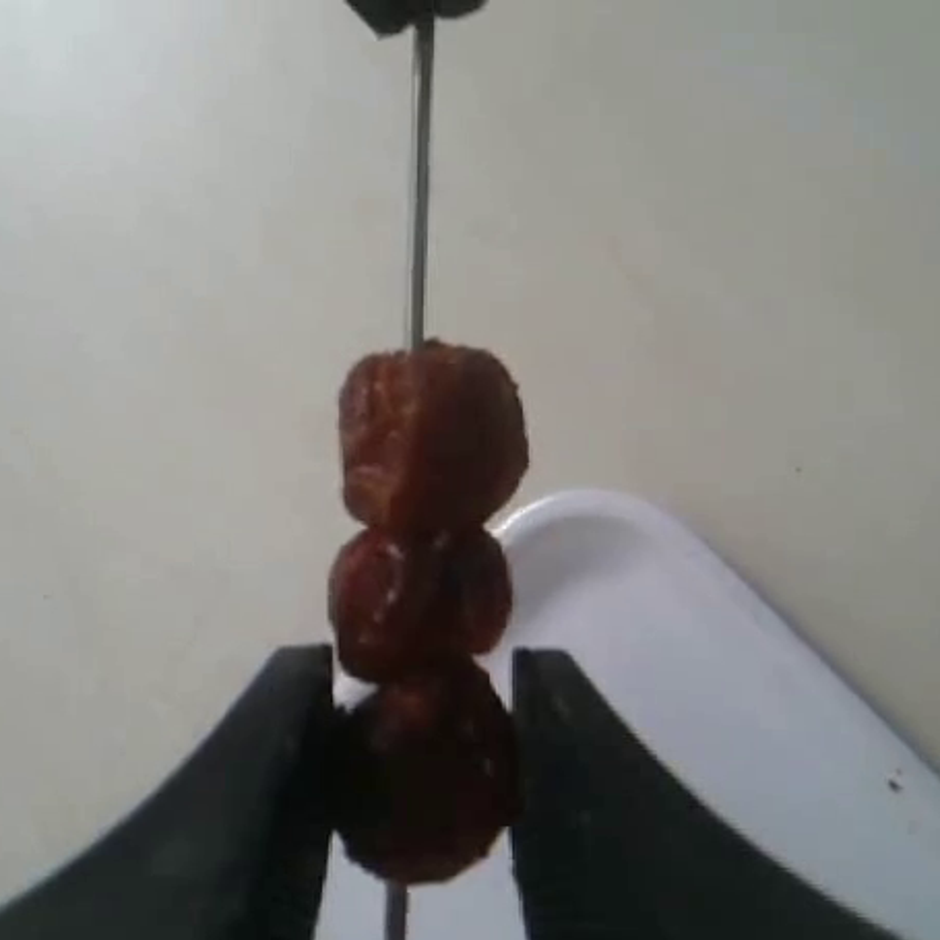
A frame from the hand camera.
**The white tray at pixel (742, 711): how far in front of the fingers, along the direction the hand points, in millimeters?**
93

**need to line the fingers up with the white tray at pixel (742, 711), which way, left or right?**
right

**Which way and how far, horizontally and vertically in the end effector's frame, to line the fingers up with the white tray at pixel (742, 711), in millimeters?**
right: 71 and down: 63

